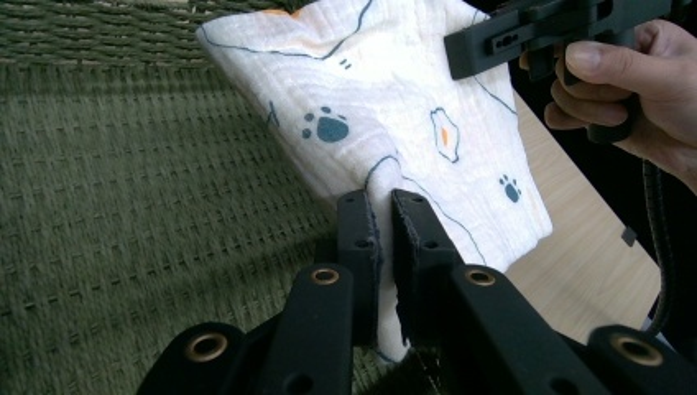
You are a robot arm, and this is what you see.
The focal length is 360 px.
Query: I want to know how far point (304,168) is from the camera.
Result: around 13.1 cm
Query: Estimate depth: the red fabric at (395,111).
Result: I can't find the red fabric in this picture.
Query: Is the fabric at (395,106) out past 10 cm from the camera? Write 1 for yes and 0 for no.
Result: 1
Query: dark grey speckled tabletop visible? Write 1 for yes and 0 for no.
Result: 0
